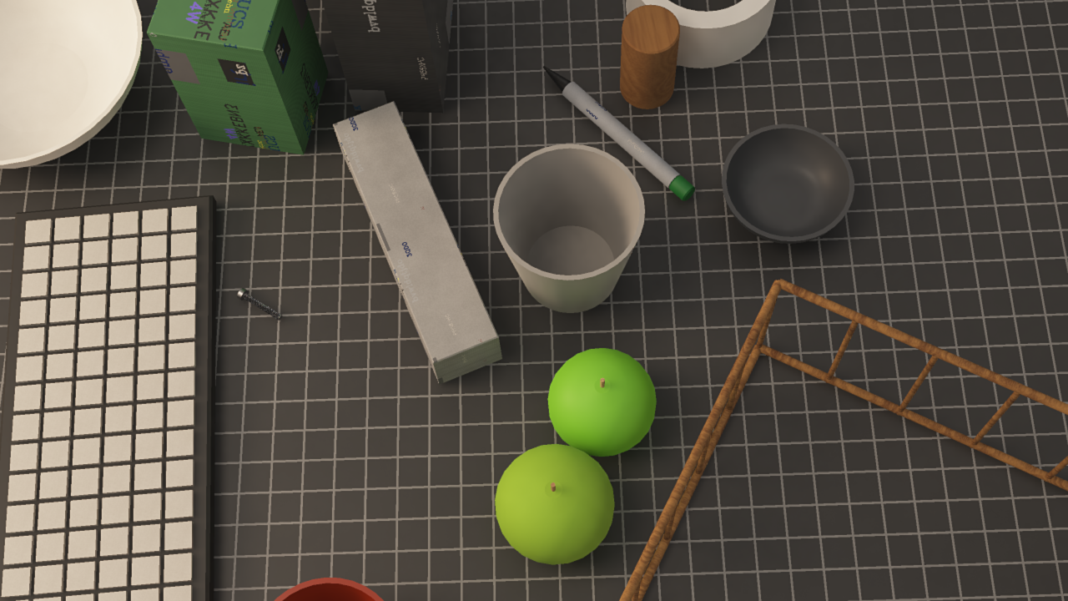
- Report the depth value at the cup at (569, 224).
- Depth: 90.6cm.
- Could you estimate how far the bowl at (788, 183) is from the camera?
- 91.4cm.
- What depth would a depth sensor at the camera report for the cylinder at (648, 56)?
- Estimated at 88.3cm.
